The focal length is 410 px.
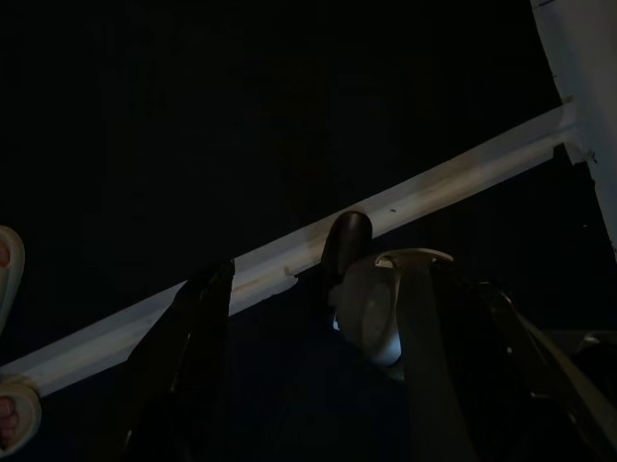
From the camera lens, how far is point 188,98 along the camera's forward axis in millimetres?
596

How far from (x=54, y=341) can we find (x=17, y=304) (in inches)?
3.06

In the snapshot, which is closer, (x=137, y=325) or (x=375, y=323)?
(x=375, y=323)

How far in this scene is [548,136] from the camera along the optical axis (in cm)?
61.7

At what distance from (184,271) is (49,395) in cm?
28.5

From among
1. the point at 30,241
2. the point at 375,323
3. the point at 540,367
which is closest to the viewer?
the point at 540,367

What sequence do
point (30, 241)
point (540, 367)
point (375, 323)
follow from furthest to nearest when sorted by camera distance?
point (30, 241) > point (375, 323) > point (540, 367)

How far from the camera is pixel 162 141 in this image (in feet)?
1.960

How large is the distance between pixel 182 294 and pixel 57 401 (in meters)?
0.687

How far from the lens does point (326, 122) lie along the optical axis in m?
0.606

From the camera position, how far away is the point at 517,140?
0.622 meters

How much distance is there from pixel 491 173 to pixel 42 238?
68.7 centimetres

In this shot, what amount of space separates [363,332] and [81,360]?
50.6 cm

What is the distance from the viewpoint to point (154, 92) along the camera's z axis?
592 mm

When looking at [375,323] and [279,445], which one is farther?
[279,445]

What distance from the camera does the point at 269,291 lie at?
621mm

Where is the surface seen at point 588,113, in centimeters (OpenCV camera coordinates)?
(42.0, -17.7, 59.5)

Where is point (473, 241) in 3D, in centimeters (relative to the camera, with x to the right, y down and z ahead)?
(25.8, 1.7, 62.6)

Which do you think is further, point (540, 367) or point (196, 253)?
point (196, 253)

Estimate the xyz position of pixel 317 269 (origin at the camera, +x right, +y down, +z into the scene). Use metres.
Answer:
(0.014, 0.060, 0.624)

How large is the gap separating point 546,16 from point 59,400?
0.941 meters

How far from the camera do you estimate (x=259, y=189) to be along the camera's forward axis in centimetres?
61.4

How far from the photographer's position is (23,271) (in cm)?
59.8
